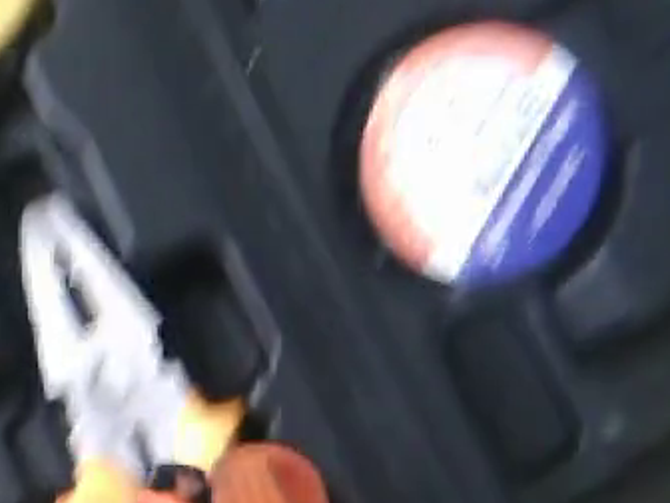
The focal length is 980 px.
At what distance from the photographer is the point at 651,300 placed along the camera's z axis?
23.1 centimetres

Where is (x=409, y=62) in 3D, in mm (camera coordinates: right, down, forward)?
(17, -44, 233)

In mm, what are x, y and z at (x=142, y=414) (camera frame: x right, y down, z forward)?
(-42, 35, 209)

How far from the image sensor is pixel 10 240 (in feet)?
0.720

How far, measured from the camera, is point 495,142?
23.0 centimetres

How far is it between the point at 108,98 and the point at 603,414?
131 mm

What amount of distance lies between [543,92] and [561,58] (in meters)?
0.011

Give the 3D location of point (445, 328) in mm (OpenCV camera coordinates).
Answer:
(25, 17, 225)

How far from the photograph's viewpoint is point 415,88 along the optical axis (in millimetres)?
232

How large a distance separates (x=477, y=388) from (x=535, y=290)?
0.084 ft

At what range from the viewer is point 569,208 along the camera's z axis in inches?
9.02

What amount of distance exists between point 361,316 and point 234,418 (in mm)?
36

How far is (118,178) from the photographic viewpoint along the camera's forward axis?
215 millimetres

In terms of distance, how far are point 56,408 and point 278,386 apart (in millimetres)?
49

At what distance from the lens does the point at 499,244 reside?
0.227 m

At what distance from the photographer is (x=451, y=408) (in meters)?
0.219

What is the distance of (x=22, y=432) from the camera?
0.213 m

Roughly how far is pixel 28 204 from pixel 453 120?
0.099m
